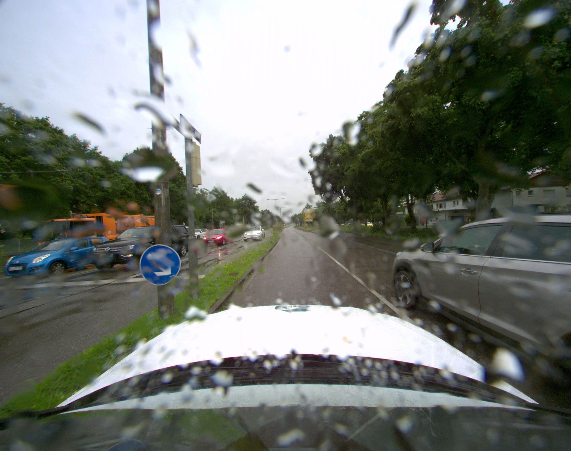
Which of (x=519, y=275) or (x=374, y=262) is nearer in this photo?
(x=519, y=275)

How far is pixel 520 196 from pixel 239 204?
63.2 metres

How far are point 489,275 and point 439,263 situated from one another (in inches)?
30.5

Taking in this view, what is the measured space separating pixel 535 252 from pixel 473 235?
0.80 meters

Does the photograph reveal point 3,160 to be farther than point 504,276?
Yes

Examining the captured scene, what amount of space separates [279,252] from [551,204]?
2061 inches

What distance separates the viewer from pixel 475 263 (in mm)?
2420

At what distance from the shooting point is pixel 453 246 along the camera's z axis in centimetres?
292

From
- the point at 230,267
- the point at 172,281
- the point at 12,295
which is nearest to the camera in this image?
the point at 172,281

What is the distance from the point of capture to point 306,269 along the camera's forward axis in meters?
7.29

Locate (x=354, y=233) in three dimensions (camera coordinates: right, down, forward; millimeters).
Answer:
(8833, 1188, 28933)

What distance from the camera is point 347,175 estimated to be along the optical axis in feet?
61.5

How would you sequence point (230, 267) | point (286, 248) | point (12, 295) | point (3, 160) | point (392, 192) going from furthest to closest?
point (3, 160) > point (392, 192) > point (286, 248) > point (12, 295) > point (230, 267)

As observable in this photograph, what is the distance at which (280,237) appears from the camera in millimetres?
25664

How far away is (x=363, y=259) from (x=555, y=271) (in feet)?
25.0

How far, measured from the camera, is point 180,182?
53.6 meters

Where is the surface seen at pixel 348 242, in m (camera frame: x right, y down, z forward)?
(4.85, 1.51, 17.68)

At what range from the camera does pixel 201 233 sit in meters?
34.5

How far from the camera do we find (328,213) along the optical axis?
50723 millimetres

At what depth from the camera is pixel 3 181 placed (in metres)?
22.3

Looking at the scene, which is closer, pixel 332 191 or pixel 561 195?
pixel 332 191

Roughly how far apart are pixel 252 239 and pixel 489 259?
20.9m

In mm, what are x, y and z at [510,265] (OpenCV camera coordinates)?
(2180, 399, 2108)
